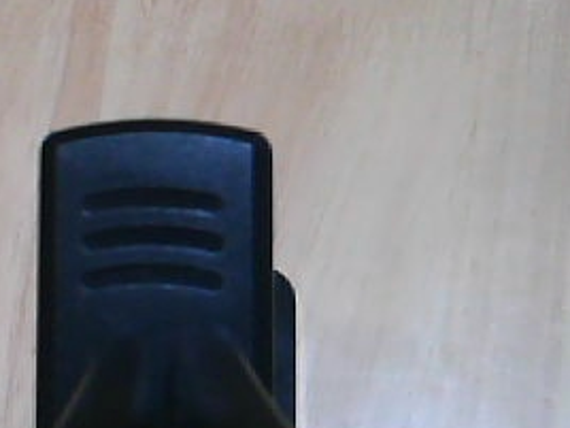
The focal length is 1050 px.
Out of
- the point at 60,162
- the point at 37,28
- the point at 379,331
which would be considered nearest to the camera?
the point at 60,162

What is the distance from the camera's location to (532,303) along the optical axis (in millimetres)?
224

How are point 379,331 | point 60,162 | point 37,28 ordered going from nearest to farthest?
point 60,162 → point 379,331 → point 37,28

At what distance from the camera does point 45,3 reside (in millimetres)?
252

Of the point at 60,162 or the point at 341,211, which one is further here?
the point at 341,211

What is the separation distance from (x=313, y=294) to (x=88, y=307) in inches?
3.71

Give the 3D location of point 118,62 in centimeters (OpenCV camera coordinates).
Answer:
(-4.0, -3.6, 24.6)

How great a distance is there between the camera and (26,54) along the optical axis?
0.811 ft

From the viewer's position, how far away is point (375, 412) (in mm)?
215

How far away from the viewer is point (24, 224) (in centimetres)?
23.1

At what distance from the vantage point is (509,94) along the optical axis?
242 millimetres

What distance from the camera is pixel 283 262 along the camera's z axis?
0.227m

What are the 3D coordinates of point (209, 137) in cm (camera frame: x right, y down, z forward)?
(-1.0, -1.0, 13.6)

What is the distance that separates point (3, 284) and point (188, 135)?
10.6 centimetres

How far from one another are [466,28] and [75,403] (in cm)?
17.3

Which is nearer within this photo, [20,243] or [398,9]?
[20,243]

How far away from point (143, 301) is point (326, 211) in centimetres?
10.1

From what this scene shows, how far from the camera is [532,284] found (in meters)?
0.225

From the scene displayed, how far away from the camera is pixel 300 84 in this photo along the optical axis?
9.57 inches

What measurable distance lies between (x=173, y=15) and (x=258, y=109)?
0.033 meters

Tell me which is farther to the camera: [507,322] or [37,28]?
[37,28]

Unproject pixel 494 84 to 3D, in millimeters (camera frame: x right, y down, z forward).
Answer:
(47, -29, 242)
